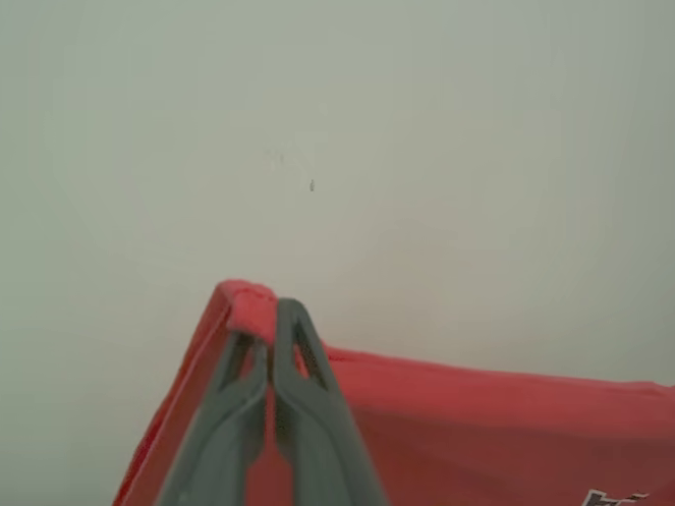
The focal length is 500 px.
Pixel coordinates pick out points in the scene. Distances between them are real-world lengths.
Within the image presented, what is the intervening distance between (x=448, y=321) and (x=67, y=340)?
0.321 m

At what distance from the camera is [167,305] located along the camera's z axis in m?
0.357

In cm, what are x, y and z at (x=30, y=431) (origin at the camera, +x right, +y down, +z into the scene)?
(-23.8, 13.8, 34.1)

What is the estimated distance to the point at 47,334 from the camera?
329 mm

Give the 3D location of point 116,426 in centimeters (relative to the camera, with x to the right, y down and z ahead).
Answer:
(-17.7, 14.0, 36.6)

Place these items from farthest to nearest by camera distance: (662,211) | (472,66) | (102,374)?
(662,211) → (472,66) → (102,374)

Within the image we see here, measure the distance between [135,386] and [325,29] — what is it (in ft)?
0.974

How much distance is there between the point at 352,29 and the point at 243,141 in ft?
0.347

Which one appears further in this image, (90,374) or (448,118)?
(448,118)

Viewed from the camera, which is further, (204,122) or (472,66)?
(472,66)

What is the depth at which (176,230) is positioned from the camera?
1.134 ft

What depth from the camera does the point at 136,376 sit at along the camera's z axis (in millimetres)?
362

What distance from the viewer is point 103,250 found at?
0.330 meters

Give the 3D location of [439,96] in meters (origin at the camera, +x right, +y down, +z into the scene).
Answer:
(0.075, -0.116, 0.392)

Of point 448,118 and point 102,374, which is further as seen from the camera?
point 448,118

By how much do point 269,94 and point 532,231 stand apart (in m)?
0.262

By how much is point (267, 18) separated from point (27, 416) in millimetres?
337

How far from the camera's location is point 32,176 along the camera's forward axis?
0.302 metres

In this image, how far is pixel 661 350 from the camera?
570 millimetres

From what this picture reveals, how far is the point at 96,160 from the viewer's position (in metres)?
0.314

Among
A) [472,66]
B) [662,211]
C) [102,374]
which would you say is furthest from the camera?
[662,211]

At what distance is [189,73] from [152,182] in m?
0.076

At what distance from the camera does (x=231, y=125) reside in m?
0.342
